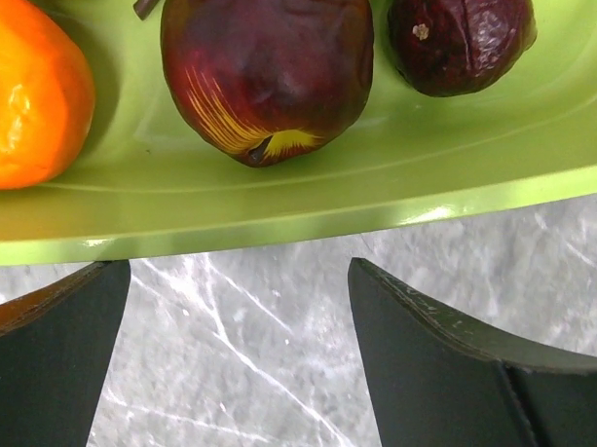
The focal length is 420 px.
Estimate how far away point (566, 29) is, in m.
0.181
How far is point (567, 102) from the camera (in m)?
0.177
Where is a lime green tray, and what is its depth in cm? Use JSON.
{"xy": [555, 137], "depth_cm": 15.5}
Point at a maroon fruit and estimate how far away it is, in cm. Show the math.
Position in the image: (461, 20)
Edges: (390, 37), (535, 37)
Apparent size = 535 − 390 = 145 px
Physical size ≈ 5.2 cm
Depth = focal length × physical size ÷ apparent size = 420 × 5.2 ÷ 145 = 15.1 cm
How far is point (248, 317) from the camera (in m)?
0.229
